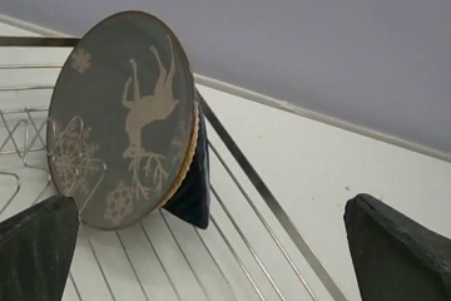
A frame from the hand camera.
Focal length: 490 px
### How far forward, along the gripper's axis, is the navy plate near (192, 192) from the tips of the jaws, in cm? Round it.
Around 19 centimeters forward.

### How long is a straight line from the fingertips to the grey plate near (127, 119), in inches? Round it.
That's about 13 inches.

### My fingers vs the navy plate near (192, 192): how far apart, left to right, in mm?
32 millimeters left.

